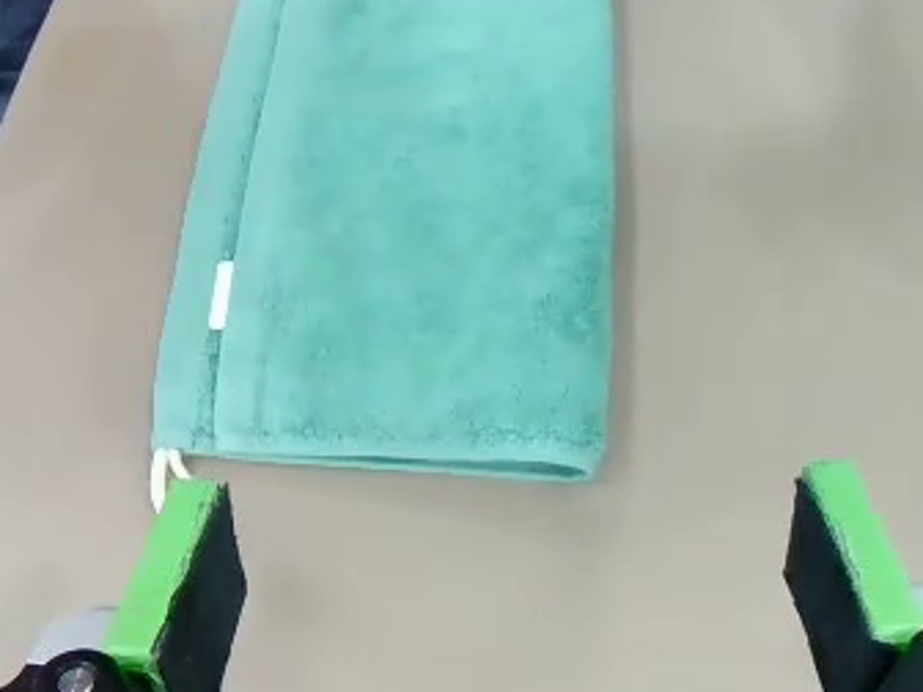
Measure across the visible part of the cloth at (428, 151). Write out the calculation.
Physical span ≈ 18.6 cm
Opposite edges: (205, 137), (610, 163)
Apparent span = √((610 - 205)² + (163 - 137)²) = 406 px
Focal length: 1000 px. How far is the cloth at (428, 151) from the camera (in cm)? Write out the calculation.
Distance = focal length · physical span / apparent span = 1000 · 18.6 / 406 = 45.8 cm
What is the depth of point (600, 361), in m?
0.400
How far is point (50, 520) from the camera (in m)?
0.356
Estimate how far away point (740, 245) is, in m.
0.432
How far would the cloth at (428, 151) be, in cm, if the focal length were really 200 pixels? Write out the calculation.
Distance = focal length · physical span / apparent span = 200 · 18.6 / 406 = 9.2 cm
